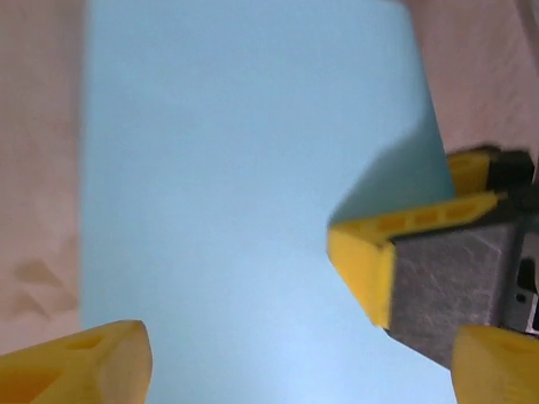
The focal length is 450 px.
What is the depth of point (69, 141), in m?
0.156
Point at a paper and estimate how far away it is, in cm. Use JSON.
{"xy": [257, 110], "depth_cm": 16.5}
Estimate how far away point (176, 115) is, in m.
0.162
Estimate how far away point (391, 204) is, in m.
0.172
